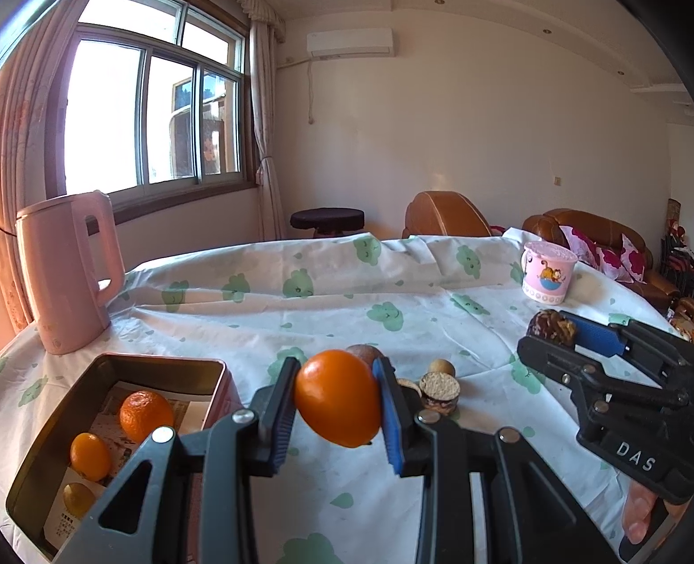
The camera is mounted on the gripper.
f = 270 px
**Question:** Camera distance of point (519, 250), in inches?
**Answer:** Around 18.3 inches.

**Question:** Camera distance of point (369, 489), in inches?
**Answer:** Around 5.3 inches.

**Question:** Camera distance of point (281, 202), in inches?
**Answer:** Around 97.8 inches.

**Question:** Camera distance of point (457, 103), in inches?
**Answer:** Around 77.4 inches.

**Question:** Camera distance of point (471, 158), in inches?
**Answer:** Around 84.6 inches.

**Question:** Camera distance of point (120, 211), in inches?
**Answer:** Around 35.5 inches.

